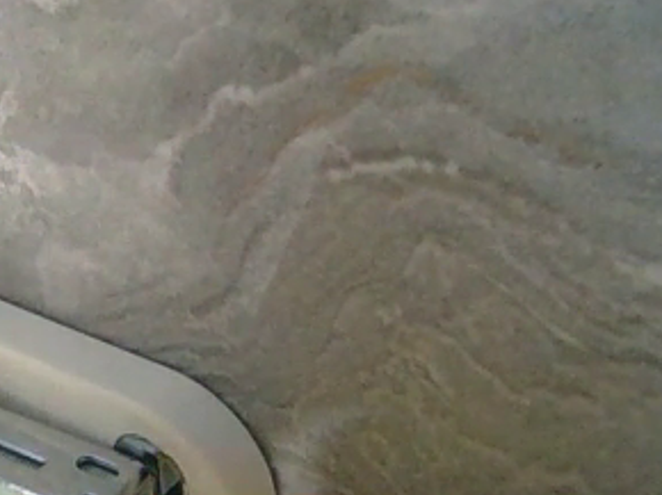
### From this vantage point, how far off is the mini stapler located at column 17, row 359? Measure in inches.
4 inches

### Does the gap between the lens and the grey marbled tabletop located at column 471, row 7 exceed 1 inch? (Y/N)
Y

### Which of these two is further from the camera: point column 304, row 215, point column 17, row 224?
point column 17, row 224

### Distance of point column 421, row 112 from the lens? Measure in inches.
3 inches

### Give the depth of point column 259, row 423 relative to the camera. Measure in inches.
4 inches

